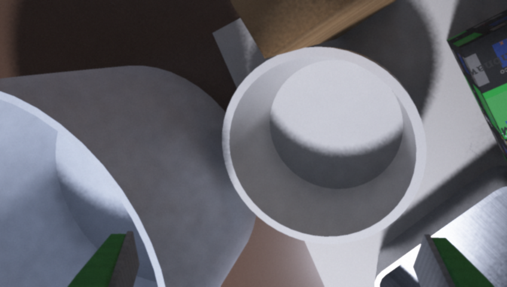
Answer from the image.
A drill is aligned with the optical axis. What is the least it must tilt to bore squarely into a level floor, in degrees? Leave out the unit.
26
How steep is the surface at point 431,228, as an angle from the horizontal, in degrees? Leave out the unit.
90
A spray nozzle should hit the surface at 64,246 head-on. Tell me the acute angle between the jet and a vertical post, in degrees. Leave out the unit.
88
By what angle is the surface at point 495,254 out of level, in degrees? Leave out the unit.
0
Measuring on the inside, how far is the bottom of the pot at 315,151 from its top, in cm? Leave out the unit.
6
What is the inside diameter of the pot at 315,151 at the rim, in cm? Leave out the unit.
10
